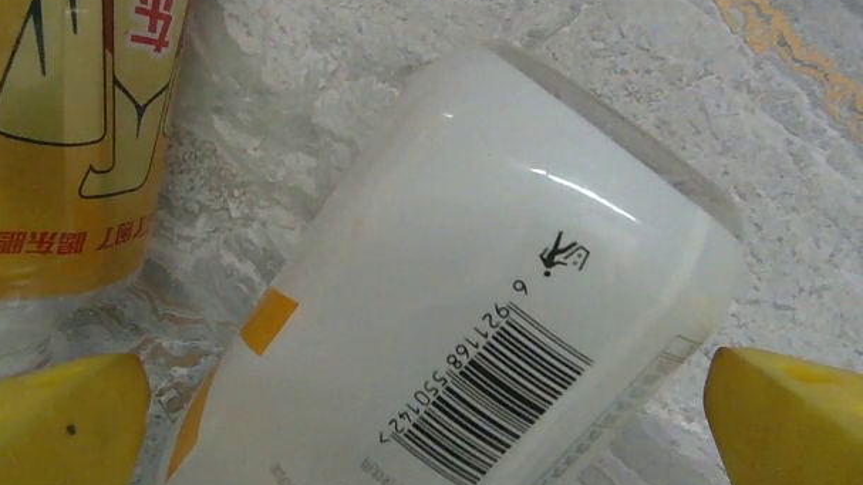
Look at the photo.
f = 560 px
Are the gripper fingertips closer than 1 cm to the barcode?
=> Nope.
